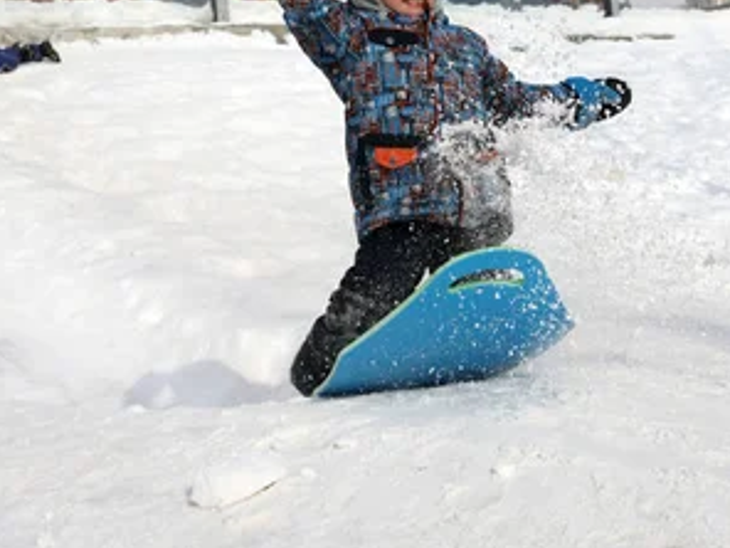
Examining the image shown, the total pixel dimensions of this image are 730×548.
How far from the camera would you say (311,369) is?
329 centimetres

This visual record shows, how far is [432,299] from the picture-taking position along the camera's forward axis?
3.00 meters

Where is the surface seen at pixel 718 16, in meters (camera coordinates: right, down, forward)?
(3.80, -2.77, 12.13)

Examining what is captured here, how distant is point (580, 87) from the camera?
12.2 ft

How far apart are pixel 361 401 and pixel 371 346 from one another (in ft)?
0.55

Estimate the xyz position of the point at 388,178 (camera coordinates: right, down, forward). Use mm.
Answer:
(69, -274, 3331)

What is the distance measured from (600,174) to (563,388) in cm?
421

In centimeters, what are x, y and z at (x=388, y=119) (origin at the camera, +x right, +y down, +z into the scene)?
(7, -45, 335)

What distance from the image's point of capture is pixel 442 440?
2.35 m

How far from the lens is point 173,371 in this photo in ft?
14.6

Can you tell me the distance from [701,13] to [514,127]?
935 centimetres

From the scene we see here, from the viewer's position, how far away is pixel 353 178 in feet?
11.3

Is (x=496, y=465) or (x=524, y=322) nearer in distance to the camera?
(x=496, y=465)

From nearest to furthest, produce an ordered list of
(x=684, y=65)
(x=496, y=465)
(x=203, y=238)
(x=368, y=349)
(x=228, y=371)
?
(x=496, y=465)
(x=368, y=349)
(x=228, y=371)
(x=203, y=238)
(x=684, y=65)

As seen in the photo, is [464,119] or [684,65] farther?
[684,65]

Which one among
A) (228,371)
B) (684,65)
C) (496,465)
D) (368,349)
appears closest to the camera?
(496,465)

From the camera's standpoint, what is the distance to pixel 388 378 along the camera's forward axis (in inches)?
123

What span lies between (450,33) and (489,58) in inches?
6.9

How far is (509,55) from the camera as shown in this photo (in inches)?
373

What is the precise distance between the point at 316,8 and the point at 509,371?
3.95 feet

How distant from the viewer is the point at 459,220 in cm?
337

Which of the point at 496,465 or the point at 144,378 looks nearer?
the point at 496,465

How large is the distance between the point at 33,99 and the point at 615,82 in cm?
465
